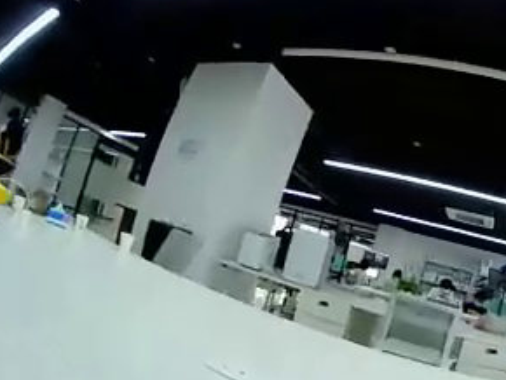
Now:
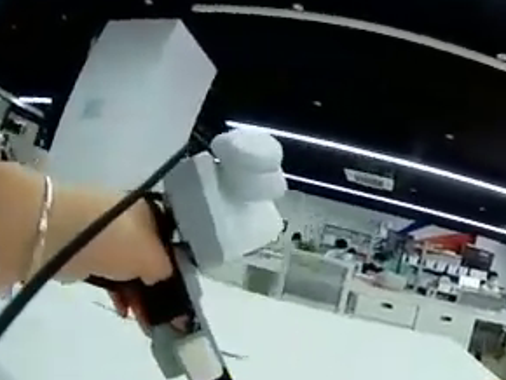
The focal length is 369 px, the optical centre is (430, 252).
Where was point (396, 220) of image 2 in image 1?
[497, 258]
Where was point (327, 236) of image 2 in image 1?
[427, 273]
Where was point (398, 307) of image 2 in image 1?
[503, 353]
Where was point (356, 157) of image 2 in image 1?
[456, 196]
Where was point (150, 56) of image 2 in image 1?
[244, 98]
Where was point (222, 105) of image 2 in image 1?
[320, 145]
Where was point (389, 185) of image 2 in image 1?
[490, 223]
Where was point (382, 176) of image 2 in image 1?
[483, 215]
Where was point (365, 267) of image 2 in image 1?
[466, 306]
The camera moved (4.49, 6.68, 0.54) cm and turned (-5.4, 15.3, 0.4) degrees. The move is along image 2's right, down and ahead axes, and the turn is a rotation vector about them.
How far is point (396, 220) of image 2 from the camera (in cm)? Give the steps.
In image 1: (497, 258)
Lens distortion: small
Corrected for the turn = (497, 258) rotated by (5.4, -15.3, -0.4) degrees = (398, 223)
Shift in y = 223 - 220 = 3 px, too small to triangulate
Depth: about 504.2 cm
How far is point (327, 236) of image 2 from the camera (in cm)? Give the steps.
In image 1: (427, 273)
Lens distortion: small
Corrected for the turn = (427, 273) rotated by (5.4, -15.3, -0.4) degrees = (326, 238)
Shift in y = 238 - 236 = 2 px, too small to triangulate
Depth: about 489.3 cm
